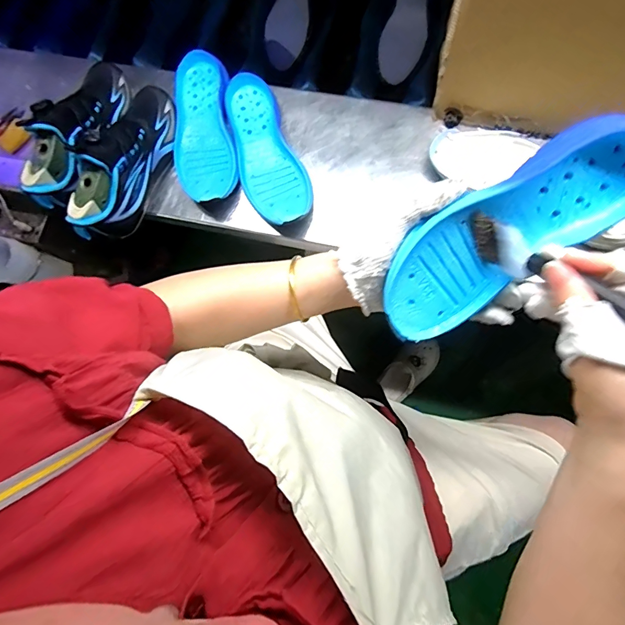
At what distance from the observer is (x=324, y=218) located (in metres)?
0.58

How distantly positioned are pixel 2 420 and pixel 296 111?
1.811 feet

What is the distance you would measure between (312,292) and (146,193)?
1.221ft

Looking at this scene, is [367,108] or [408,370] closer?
[367,108]

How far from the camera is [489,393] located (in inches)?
46.22

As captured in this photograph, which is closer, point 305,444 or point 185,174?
point 305,444

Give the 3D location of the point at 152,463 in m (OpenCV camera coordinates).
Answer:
(-0.078, 0.074, 0.212)

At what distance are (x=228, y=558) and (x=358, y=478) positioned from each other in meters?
0.08

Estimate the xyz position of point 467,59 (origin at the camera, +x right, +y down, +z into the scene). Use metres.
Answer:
(0.189, -0.308, 0.464)

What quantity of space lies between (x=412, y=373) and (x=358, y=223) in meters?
0.69

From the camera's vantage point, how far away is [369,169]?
22.61 inches

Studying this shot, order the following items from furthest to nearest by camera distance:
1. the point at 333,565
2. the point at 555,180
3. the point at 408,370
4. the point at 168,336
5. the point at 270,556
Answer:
the point at 408,370 > the point at 168,336 > the point at 555,180 > the point at 270,556 > the point at 333,565

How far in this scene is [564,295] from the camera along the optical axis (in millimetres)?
251

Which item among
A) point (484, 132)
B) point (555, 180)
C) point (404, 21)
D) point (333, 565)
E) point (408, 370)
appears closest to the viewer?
point (333, 565)

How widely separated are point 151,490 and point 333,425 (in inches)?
4.39

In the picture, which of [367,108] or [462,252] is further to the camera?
[367,108]

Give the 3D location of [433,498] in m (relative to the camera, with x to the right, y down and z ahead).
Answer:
(0.146, 0.220, 0.491)

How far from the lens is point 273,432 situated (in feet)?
0.74

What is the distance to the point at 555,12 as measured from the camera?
405 mm

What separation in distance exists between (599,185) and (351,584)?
0.31 meters

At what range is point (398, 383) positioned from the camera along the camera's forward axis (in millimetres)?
1163

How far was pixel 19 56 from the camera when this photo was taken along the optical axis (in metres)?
0.69

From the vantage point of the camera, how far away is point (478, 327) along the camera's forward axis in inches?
45.90
